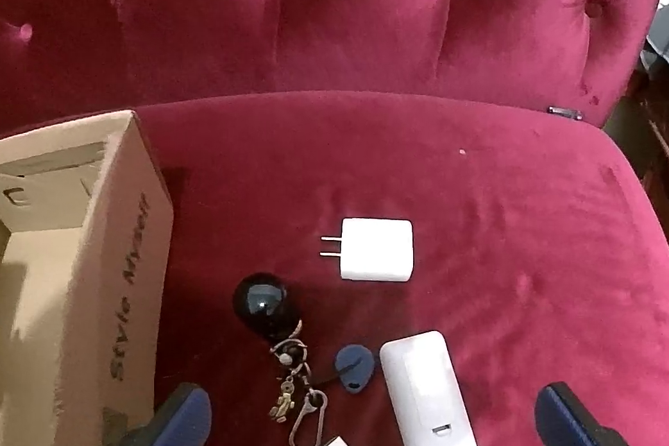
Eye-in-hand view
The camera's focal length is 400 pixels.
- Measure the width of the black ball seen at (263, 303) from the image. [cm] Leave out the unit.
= 4.8
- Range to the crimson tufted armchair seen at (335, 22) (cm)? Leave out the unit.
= 35.4
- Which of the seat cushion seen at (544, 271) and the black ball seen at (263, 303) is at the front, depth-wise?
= black ball
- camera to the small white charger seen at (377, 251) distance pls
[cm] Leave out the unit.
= 27.6
